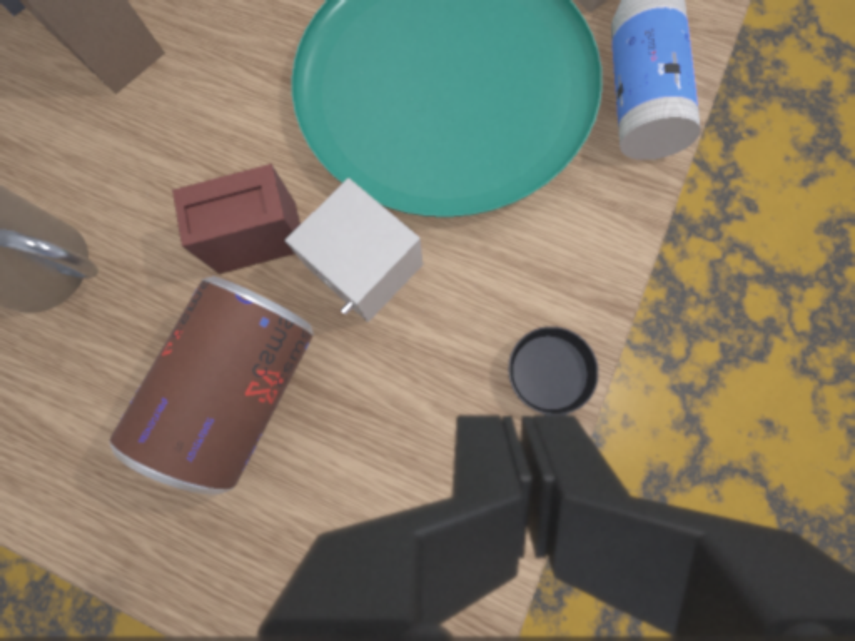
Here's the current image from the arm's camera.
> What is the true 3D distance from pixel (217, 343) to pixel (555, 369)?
approx. 0.208 m
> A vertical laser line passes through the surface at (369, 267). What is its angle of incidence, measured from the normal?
approx. 0 deg
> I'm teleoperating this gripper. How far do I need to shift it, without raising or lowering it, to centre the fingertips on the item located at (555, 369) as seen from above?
approx. 0.073 m
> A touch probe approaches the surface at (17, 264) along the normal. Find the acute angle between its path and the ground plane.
approx. 0 deg
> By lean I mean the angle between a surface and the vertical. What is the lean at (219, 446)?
approx. 39 deg
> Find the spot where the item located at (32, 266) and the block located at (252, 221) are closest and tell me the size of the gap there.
approx. 0.062 m
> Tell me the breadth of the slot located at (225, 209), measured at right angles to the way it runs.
approx. 0.020 m
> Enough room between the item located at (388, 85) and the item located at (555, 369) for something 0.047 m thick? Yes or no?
yes
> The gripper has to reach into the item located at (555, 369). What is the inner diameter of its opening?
approx. 0.055 m
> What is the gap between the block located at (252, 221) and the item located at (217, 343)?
approx. 0.022 m
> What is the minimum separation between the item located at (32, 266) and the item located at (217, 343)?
approx. 0.072 m
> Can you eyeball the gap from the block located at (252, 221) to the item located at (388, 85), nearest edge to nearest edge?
approx. 0.031 m
